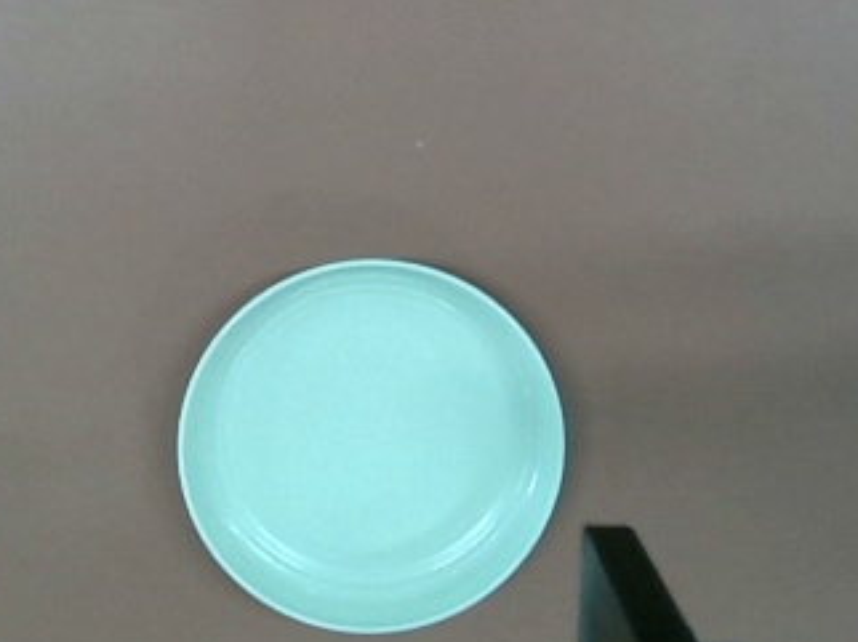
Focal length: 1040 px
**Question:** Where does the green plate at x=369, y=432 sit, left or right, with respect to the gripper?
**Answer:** Right, I think.

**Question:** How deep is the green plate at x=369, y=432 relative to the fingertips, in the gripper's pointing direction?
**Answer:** 37.1 cm from the fingertips.

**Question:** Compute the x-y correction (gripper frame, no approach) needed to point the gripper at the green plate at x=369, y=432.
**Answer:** Go 2.1 cm to the right and 12.2 cm down.

